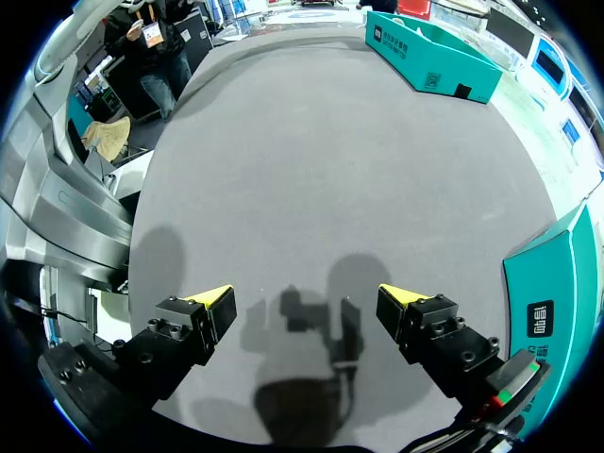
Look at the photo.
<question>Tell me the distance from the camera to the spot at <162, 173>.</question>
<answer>Approximately 30.8 cm.</answer>
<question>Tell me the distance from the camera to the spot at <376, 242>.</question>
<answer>Approximately 23.1 cm.</answer>
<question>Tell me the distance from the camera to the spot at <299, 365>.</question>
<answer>Approximately 18.1 cm.</answer>
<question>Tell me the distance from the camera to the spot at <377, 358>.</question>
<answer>Approximately 17.6 cm.</answer>
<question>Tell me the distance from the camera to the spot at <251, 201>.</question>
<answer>Approximately 26.6 cm.</answer>
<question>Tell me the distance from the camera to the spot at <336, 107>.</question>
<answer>Approximately 33.0 cm.</answer>
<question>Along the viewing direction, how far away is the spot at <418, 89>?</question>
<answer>Approximately 34.2 cm.</answer>
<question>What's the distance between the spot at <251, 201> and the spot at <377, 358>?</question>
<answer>Approximately 25.7 cm.</answer>
